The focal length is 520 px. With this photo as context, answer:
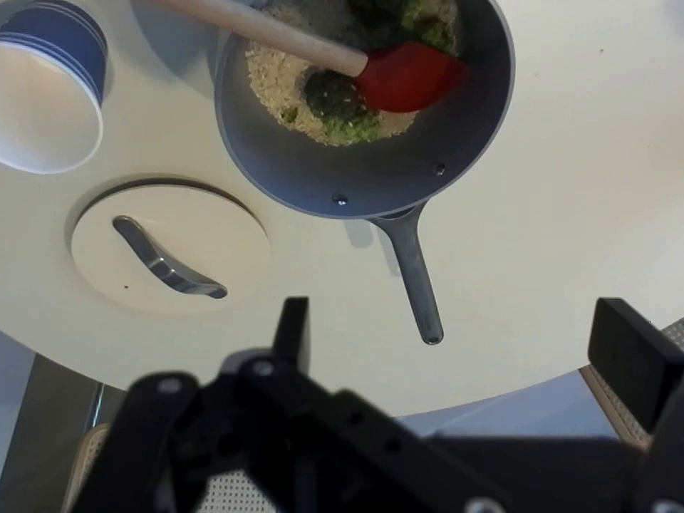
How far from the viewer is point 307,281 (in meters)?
0.637

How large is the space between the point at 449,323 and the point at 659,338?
2.121 ft

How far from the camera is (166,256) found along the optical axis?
544 millimetres

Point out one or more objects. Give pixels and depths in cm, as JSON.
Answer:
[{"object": "table", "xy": [375, 357], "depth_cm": 79.1}, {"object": "spatula", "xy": [318, 48], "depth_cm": 32.0}, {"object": "pot", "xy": [390, 168], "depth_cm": 45.8}]

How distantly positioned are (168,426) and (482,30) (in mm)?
378

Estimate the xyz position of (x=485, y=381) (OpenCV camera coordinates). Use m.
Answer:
(0.255, 0.222, 0.923)

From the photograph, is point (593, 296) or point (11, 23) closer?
point (11, 23)

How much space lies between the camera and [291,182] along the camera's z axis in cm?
41.4

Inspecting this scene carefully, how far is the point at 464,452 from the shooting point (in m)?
0.091

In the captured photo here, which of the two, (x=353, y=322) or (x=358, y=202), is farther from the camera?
(x=353, y=322)

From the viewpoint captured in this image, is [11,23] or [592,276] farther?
[592,276]

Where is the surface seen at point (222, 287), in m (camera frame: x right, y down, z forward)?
(-0.135, 0.035, 0.593)

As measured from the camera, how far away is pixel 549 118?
1.718 ft

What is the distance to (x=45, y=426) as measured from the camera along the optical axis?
1.522 metres

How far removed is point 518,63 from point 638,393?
41.0cm

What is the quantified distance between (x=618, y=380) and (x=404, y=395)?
0.784 m

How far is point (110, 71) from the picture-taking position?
42.1 cm

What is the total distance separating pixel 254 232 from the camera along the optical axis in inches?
21.47
